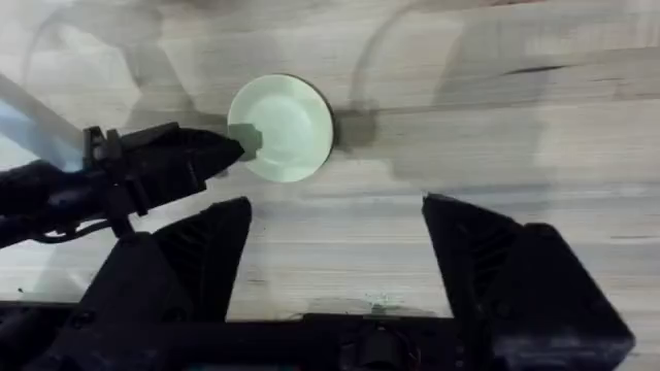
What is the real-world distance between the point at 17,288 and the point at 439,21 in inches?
26.05

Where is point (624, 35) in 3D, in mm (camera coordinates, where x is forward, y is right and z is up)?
(327, 252, 126)

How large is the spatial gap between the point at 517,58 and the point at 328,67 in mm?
177

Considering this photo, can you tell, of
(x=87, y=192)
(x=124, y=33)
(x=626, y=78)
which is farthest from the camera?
(x=124, y=33)

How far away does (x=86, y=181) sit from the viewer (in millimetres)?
285

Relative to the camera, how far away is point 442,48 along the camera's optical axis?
0.35m

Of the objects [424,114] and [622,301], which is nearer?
[424,114]

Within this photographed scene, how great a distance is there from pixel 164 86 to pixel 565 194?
434mm

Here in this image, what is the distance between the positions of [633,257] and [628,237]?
2.3cm

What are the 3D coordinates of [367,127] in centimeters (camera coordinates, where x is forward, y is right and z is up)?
(38.9, 3.4, 5.5)

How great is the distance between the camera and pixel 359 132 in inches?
15.44

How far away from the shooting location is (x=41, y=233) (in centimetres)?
29.8

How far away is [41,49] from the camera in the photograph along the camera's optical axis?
422 mm

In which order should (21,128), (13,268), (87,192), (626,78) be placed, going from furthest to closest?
(13,268)
(626,78)
(87,192)
(21,128)

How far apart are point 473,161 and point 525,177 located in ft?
0.17

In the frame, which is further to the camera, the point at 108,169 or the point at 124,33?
the point at 124,33

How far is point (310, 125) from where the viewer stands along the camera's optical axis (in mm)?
391

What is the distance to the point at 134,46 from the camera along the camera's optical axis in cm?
40.3

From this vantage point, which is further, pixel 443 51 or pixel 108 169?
pixel 443 51

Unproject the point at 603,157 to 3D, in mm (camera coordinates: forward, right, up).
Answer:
(360, 258, 22)

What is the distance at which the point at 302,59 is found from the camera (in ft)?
1.24

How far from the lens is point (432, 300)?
1.436 ft

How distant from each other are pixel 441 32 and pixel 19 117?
342 millimetres
